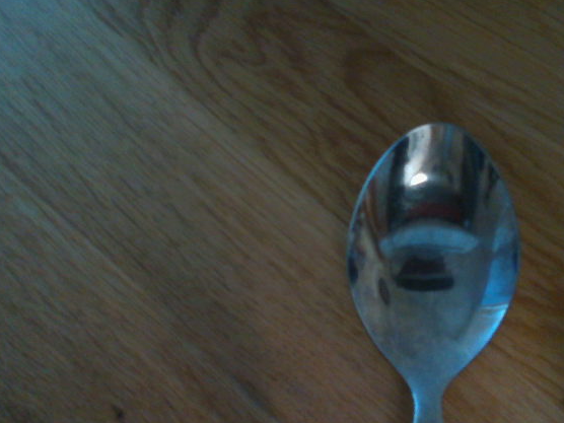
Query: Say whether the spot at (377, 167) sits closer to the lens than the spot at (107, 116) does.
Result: yes
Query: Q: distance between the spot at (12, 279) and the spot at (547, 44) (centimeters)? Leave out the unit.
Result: 16.9
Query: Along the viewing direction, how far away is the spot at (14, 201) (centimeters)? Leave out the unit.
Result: 18.4
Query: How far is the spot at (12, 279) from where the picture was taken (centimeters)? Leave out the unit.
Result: 17.7
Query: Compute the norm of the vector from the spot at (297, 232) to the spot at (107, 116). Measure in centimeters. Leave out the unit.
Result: 6.9
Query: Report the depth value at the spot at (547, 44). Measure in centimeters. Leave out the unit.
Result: 18.2
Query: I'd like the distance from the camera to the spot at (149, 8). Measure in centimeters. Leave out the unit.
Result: 19.9
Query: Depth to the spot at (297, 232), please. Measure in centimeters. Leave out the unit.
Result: 17.3
